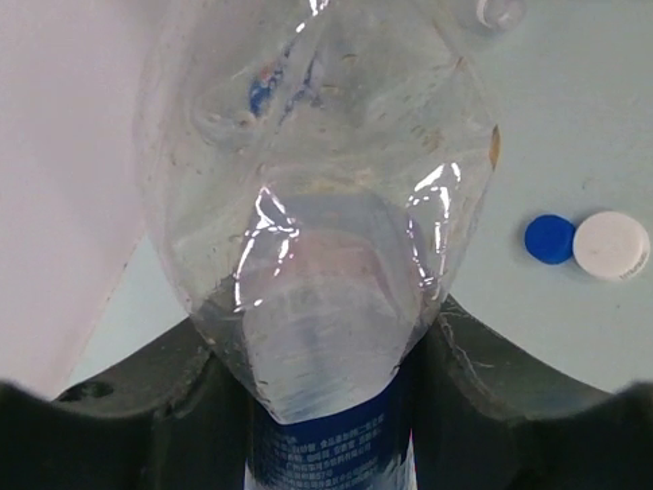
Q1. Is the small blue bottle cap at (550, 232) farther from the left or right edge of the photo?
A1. left

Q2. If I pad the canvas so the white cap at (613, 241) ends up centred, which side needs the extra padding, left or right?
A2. right

